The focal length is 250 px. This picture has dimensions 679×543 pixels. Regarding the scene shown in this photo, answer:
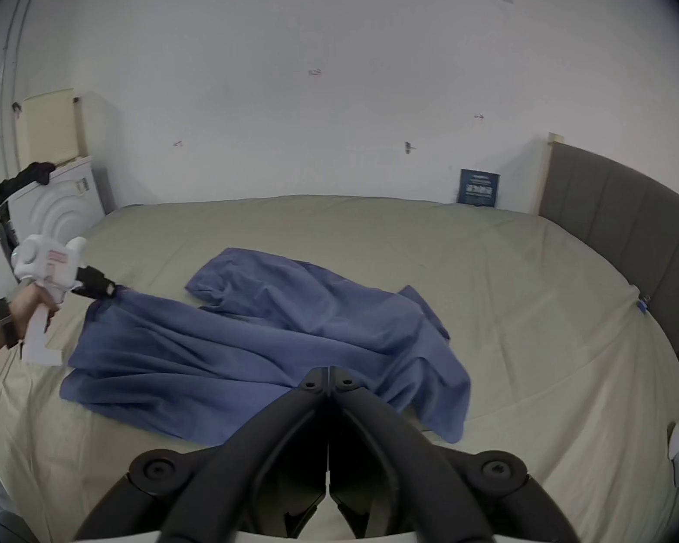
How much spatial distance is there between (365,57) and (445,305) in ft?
2.761

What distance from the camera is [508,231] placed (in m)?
0.597

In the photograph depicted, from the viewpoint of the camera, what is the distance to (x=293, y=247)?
0.533 meters

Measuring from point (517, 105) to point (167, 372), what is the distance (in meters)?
1.250

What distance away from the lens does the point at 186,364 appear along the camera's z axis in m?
0.265

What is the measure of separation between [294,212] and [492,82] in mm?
884

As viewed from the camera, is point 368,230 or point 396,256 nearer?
point 396,256

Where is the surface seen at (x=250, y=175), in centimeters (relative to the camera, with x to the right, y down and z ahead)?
(-36.0, -39.1, 91.1)

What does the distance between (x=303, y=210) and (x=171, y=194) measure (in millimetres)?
771

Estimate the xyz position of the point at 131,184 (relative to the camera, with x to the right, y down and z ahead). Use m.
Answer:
(-1.137, -0.471, 0.972)

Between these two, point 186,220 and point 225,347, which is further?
point 186,220

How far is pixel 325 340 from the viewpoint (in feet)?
0.928

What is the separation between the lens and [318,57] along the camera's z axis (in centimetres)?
64.9

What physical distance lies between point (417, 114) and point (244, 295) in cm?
82.7

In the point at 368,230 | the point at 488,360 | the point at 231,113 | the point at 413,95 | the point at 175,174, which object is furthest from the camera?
the point at 175,174

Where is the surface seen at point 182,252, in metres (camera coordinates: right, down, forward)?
(-0.383, -0.045, 0.523)

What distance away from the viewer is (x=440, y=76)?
2.120ft

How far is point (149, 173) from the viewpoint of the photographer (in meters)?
0.930

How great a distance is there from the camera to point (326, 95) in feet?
2.398

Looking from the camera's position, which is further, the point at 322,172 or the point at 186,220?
the point at 322,172

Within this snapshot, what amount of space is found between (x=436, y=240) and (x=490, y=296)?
0.211 meters

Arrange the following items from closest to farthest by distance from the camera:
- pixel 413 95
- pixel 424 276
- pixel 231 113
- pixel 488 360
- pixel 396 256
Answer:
pixel 488 360 < pixel 424 276 < pixel 396 256 < pixel 413 95 < pixel 231 113

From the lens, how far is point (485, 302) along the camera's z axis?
36.9 cm
